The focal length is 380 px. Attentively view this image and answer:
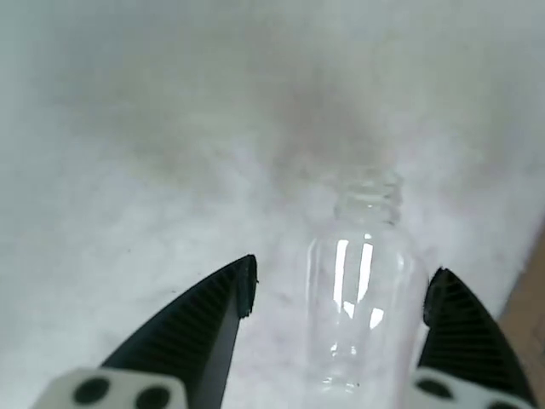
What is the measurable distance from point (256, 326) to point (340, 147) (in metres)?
0.086

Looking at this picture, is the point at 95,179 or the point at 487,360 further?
the point at 95,179

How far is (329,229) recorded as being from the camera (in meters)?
0.147

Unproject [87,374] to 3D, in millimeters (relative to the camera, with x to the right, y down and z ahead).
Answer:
(-37, 33, 74)

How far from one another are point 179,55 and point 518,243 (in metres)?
0.141

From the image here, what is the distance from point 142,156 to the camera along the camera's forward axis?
0.440 ft

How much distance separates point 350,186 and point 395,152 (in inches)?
0.77

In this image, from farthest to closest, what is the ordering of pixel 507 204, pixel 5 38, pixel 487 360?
1. pixel 507 204
2. pixel 5 38
3. pixel 487 360

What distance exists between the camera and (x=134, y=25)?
0.383 ft

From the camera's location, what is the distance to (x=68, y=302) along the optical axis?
0.529ft

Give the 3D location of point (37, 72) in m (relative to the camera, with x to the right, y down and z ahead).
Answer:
(-0.077, -0.042, 0.122)

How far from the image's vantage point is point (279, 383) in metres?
0.182

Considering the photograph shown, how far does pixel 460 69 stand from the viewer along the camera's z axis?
0.124 m

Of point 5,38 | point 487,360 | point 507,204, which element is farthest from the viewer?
point 507,204

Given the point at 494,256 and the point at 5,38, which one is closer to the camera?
the point at 5,38

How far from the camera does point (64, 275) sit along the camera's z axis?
0.510 feet

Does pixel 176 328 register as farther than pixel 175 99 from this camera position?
No

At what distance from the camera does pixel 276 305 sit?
16.3 cm

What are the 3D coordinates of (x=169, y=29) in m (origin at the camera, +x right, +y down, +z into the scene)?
(-0.034, -0.053, 0.117)

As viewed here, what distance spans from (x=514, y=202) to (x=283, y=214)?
0.086 metres

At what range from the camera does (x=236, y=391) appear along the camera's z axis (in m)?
0.184

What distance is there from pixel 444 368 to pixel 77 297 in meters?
0.143

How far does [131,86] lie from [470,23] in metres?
0.108
